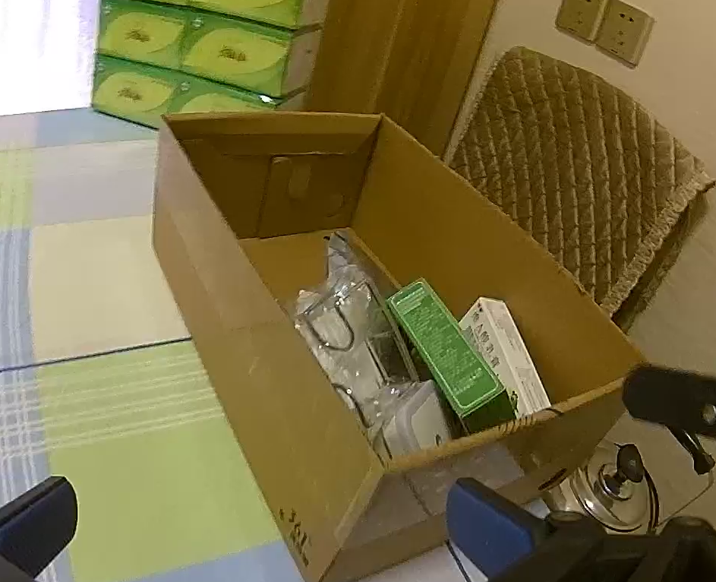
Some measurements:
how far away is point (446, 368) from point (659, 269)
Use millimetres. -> 572
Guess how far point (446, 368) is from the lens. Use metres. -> 0.33
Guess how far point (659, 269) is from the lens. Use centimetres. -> 74
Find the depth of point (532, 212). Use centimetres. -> 86
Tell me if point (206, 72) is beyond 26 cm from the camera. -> yes
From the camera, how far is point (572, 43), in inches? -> 32
